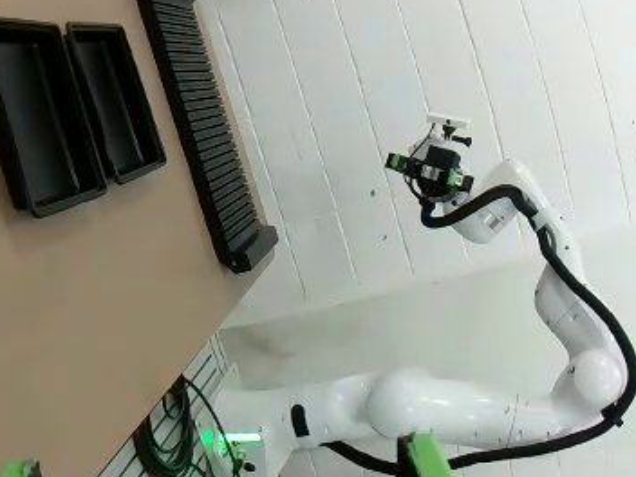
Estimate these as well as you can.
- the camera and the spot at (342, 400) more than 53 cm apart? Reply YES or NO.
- YES
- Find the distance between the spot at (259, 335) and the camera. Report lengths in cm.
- 229.0 cm
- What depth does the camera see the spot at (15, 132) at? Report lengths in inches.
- 20.7 in
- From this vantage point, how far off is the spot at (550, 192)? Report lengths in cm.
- 212.7 cm
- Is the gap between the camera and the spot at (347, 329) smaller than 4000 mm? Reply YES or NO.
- YES
